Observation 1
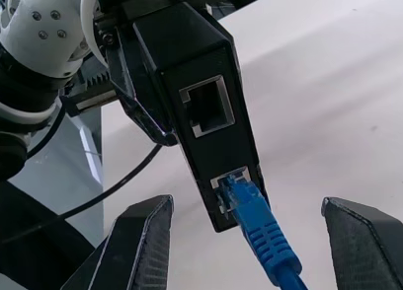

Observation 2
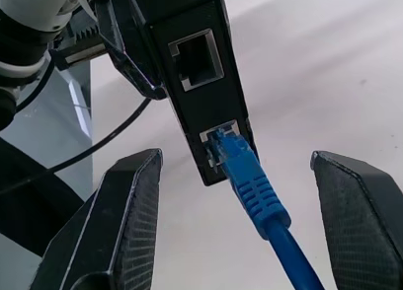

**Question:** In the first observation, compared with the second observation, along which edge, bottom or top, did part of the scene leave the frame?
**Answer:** Bottom.

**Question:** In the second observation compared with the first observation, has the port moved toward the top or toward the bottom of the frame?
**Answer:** Toward the top.

